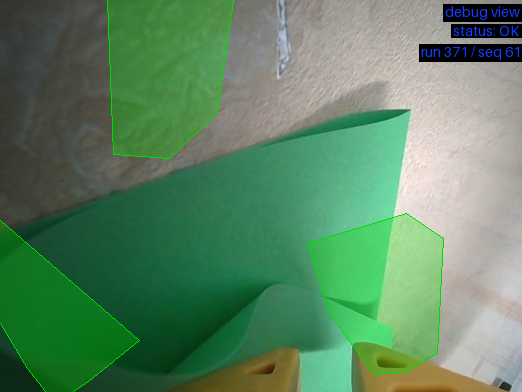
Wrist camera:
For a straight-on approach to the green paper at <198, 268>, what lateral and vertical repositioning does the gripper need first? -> Left 20 millimetres; up 35 millimetres.
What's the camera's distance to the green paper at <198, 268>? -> Around 66 millimetres.
